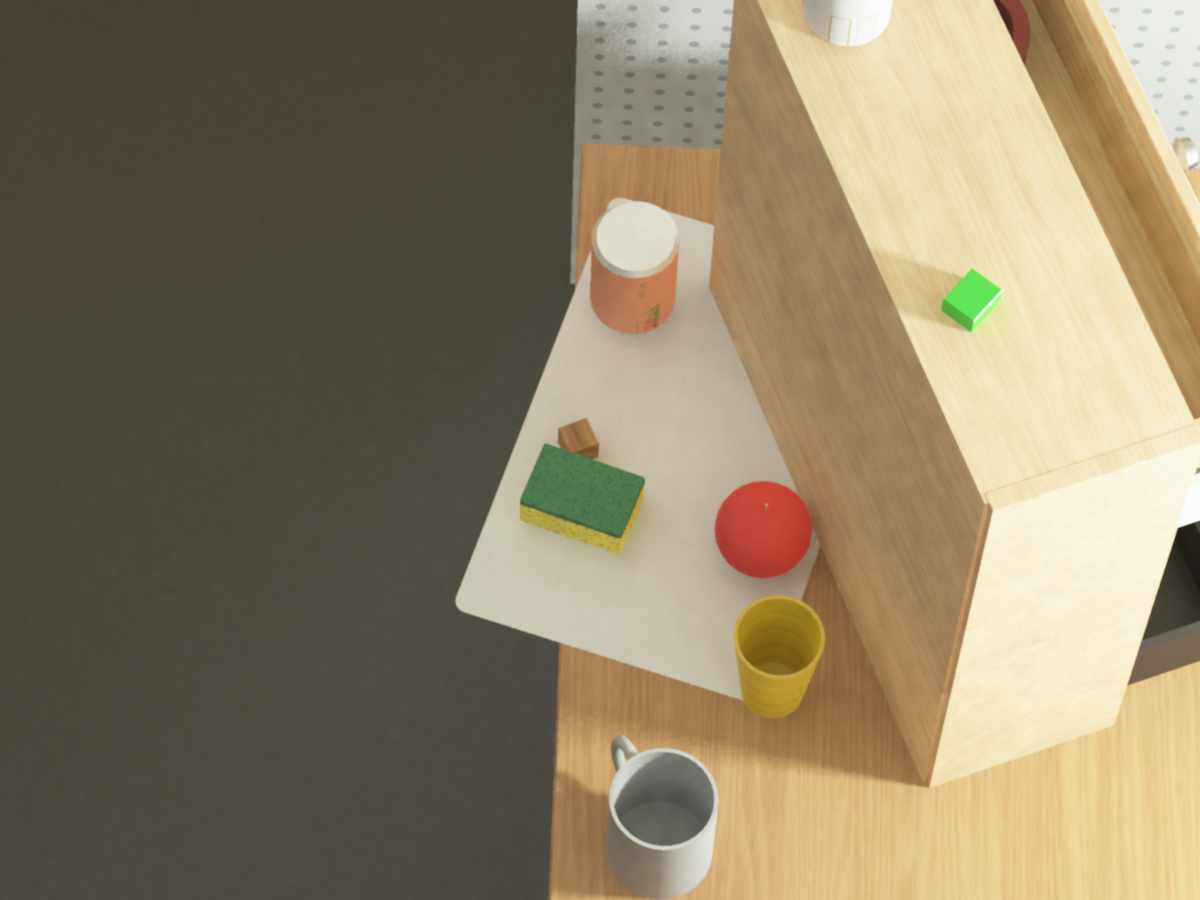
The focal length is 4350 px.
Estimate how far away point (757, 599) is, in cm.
365.0
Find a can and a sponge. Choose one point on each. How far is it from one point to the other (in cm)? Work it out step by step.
Can: pixel (634, 267), depth ≈ 366.4 cm
Sponge: pixel (582, 498), depth ≈ 364.6 cm
Difference in the image plane ≈ 19.9 cm
Depth difference = 366.4 − 364.6 = 1.8 cm
Distance = √(difference in the image plane² + depth difference²) = √(19.9² + 1.8²) = 20.0 cm
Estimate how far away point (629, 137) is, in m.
4.333
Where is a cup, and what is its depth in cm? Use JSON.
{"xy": [777, 653], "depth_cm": 360.6}
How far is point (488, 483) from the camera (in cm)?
450.2
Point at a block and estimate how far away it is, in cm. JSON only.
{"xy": [579, 439], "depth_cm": 368.4}
